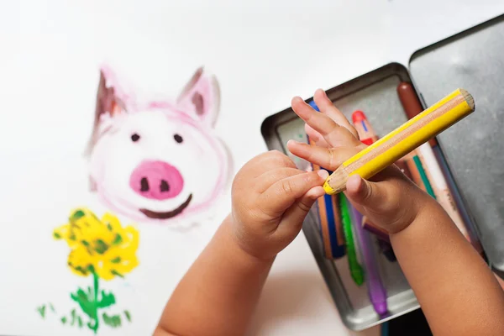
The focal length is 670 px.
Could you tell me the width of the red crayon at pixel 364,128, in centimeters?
1.2cm
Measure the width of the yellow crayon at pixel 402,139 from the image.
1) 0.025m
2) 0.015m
2) 0.015m
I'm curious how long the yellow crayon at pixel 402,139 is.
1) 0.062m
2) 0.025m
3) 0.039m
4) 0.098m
4) 0.098m
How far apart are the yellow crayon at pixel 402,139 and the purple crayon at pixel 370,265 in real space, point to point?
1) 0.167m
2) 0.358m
1) 0.167m
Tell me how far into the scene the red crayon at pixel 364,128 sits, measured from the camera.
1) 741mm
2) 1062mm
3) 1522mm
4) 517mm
4) 517mm
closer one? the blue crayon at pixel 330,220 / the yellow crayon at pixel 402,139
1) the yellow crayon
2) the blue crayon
1) the yellow crayon
